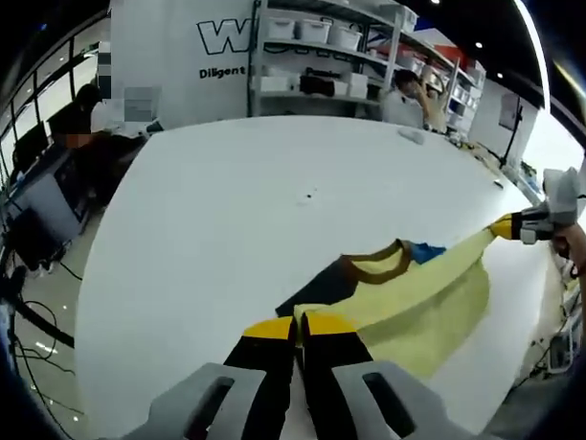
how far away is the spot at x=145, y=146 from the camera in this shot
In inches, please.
23.0 inches.
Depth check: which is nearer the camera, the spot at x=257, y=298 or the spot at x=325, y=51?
The spot at x=257, y=298.
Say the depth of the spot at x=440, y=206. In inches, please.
17.4 inches.
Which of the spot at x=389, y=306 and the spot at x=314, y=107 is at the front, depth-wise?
The spot at x=389, y=306.
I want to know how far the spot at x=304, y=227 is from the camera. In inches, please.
13.6 inches.
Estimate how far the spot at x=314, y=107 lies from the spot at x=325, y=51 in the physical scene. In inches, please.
32.8 inches.
